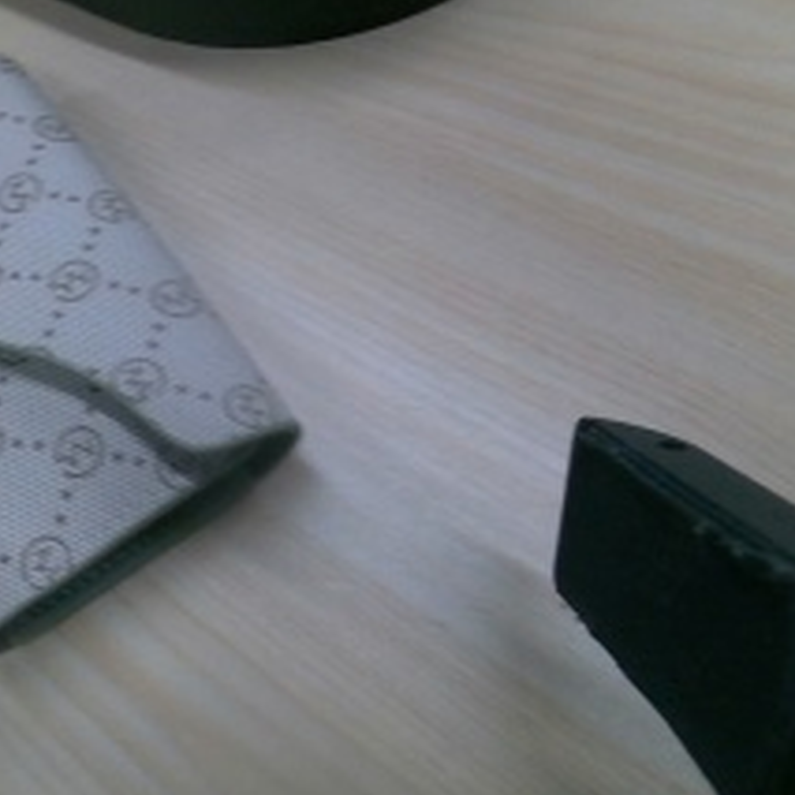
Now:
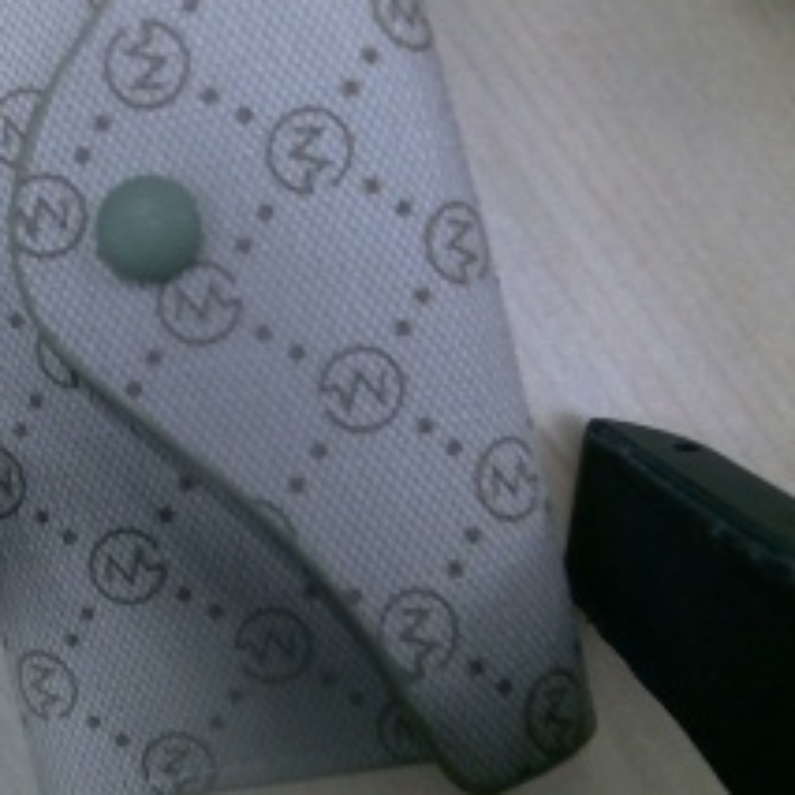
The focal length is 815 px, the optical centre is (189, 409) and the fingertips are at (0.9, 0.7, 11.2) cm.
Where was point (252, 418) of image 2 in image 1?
[17, 313]
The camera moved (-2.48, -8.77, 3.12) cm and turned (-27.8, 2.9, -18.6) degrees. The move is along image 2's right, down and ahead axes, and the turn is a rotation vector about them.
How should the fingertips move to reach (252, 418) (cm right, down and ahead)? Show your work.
In image 1: (17, 313)
Lens distortion: small
Without the rotation = (17, 313) rotated by (27.8, -2.9, 18.6) degrees = (54, -225)
Disparity in y = -225 - 418 = -643 px
Pixels from centre = -225 - 409 = -634 px
Depth = (focal length × move down - pixels from centre × move ahead) / disparity = (815 × (-8.77) - (-634) × 3.12) / (-643) = (-7147.55 - (-1978.08)) / (-643) = -5169.47 / (-643) = 8.0 cm
Right of the camera = (x - centre x) × depth / focal length = (252 - 189) × 8.0 / 815 = 0.6 cm
Down from the camera = (y - centre y) × depth / focal length = (418 - 409) × 8.0 / 815 = 0.1 cm
From the fingertips = (right, down, depth) - fingertips = (0.6, 0.1, 8.0) - (0.9, 0.7, 11.2) = (-0.3, -0.6, -3.2) cm
Would closing now pinch that exact spot? maybe
